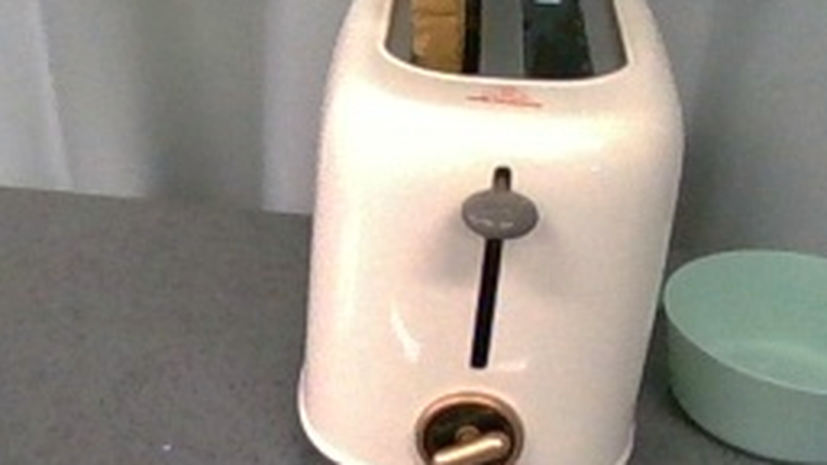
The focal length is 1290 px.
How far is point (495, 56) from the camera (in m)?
0.480
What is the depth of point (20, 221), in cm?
73.3
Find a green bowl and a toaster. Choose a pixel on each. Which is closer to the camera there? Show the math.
Green bowl: at (789, 395), depth ≈ 50.8 cm
Toaster: at (495, 201), depth ≈ 40.8 cm
Depths: 40.8 < 50.8
Closer: toaster
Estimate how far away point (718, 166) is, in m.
0.665
